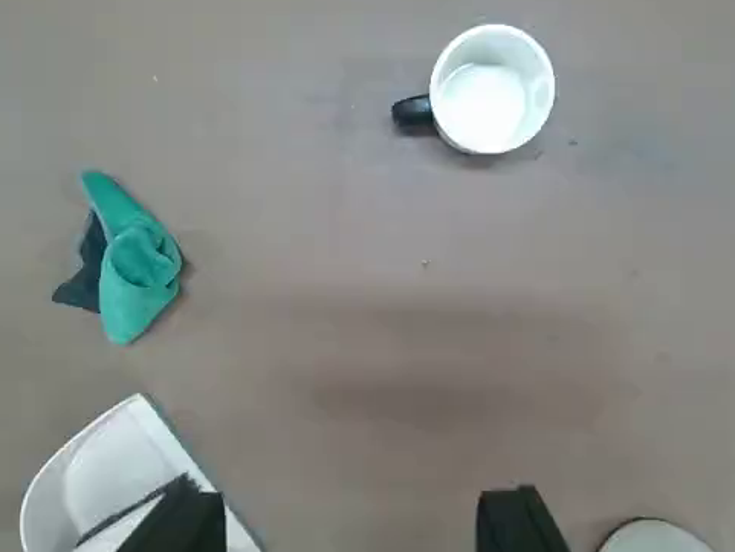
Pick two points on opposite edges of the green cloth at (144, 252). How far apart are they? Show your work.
Physical span ≈ 6.5 cm
Opposite edges: (103, 258), (177, 248)
Span in the image = √((177 - 103)² + (258 - 248)²) = 75 px
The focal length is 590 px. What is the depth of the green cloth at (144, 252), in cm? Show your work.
Depth = focal length × physical span / span in the image = 590 × 6.5 / 75 = 51.1 cm
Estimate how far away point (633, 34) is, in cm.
51.6
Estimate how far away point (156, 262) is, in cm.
53.3
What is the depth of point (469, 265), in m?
0.561
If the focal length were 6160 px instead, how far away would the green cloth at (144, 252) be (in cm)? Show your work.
Depth = focal length × physical span / span in the image = 6160 × 6.5 / 75 = 533.9 cm
